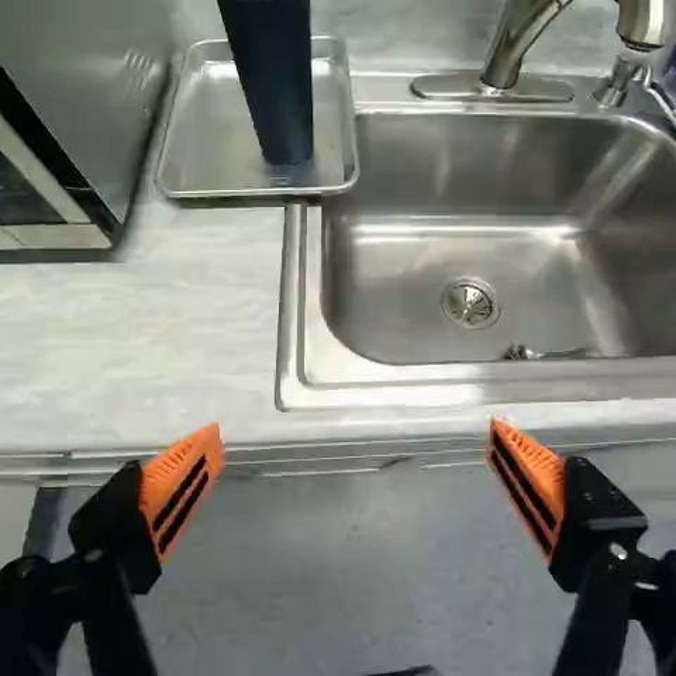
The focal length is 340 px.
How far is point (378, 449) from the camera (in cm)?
34.8
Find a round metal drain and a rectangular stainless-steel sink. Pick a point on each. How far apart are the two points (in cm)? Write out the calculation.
Round metal drain: pixel (469, 303), depth ≈ 59.3 cm
Rectangular stainless-steel sink: pixel (400, 210), depth ≈ 63.7 cm
Gap across the image ≈ 21.6 cm
Depth gap = 63.7 - 59.3 = 4.4 cm
Distance = √(gap across the image² + depth gap²) = √(21.6² + 4.4²) = 22.0 cm
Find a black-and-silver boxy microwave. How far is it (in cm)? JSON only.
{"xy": [97, 85], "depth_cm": 31.8}
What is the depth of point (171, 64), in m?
0.496
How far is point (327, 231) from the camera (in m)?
0.420
